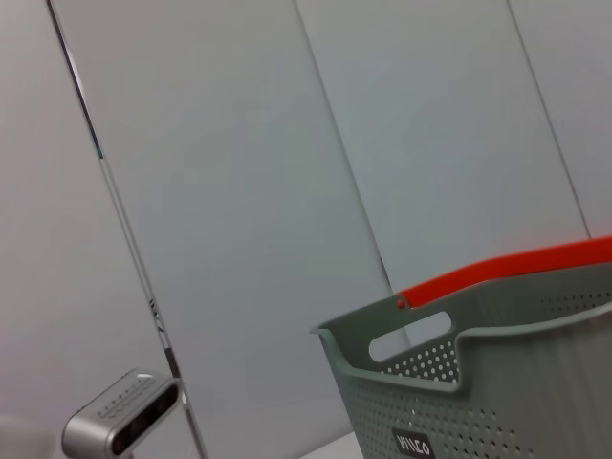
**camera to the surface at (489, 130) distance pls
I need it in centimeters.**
67.4 centimeters

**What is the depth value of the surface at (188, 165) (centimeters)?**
86.0 centimeters

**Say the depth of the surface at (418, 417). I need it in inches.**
17.1 inches

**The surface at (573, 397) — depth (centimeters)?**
30.9 centimeters

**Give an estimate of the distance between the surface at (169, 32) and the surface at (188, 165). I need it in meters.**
0.204 meters

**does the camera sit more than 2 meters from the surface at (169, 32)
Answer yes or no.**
no

